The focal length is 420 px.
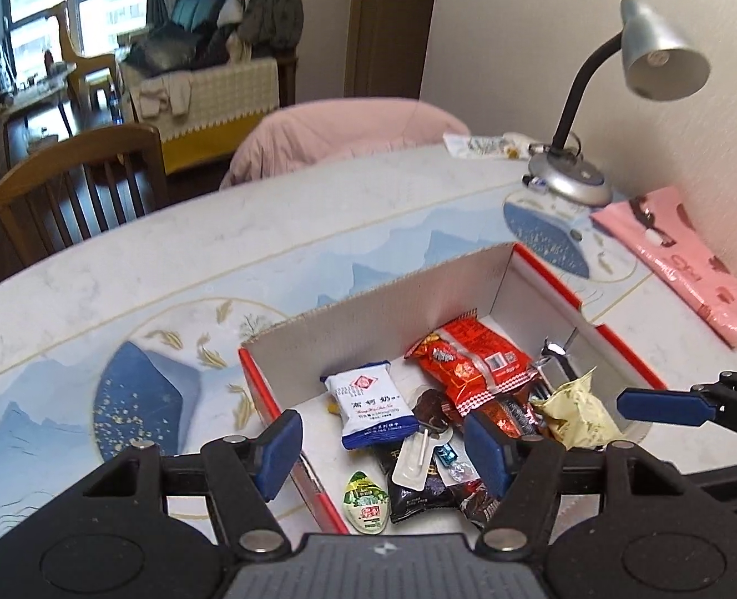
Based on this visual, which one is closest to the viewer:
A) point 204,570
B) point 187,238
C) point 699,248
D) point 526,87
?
point 204,570

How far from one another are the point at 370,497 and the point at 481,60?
109.1cm

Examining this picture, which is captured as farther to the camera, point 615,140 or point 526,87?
point 526,87

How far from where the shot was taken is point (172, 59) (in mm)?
1854

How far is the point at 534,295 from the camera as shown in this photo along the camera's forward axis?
0.384 m

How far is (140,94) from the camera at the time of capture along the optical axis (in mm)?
1436

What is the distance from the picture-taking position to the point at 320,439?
1.129ft

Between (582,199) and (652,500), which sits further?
(582,199)

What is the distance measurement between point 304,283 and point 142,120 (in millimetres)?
1588

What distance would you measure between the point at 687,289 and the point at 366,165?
22.49 inches

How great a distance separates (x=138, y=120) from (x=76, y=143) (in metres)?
0.986

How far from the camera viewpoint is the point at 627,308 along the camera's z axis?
1.620ft

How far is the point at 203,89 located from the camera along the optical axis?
1.600 meters

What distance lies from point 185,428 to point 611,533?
365 mm

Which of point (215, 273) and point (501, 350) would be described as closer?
point (501, 350)

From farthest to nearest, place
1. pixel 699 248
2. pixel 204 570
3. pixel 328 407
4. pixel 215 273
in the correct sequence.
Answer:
pixel 699 248
pixel 215 273
pixel 328 407
pixel 204 570

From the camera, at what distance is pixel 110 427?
1.083ft

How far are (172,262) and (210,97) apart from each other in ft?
4.999

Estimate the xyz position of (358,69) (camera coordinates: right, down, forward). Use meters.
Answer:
(-0.068, -1.296, 2.094)

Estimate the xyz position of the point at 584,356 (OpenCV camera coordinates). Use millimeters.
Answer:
(200, 52, 347)

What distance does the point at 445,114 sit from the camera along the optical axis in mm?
816

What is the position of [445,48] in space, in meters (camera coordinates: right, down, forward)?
(0.219, -0.745, 1.057)

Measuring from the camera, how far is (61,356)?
0.377 metres
